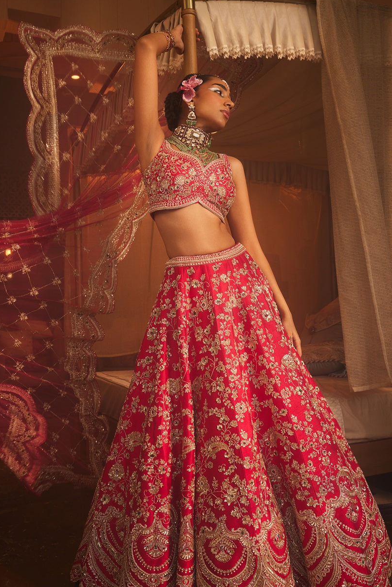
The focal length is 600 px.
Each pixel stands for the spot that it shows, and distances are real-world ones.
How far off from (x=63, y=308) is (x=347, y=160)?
126cm

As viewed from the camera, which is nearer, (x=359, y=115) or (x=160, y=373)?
(x=160, y=373)

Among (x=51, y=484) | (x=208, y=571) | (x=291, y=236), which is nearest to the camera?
(x=208, y=571)

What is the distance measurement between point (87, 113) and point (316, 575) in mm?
1875

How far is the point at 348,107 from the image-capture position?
7.82 feet

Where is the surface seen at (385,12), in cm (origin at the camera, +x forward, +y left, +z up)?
(252, -80, 118)

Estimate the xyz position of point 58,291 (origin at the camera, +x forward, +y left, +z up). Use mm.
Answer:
(2379, 546, 6)

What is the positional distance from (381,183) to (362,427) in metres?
1.05

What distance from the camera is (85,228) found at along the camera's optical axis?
2388mm

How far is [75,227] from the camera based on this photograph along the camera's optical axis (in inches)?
92.9

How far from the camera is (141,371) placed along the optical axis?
6.02 ft

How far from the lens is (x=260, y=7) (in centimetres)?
230

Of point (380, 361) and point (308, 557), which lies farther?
point (380, 361)

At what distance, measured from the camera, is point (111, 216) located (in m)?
2.39

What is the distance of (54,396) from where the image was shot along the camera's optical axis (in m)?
2.32

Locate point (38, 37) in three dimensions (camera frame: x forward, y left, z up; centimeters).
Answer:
(229, 60, 97)

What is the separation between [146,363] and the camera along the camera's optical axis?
1832mm

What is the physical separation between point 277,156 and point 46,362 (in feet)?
7.65

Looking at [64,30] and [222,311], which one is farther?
[64,30]

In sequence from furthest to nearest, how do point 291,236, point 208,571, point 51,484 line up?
point 291,236, point 51,484, point 208,571

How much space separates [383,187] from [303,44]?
0.67 m

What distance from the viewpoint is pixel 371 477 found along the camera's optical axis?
288 centimetres

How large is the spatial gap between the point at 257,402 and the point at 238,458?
0.68 feet
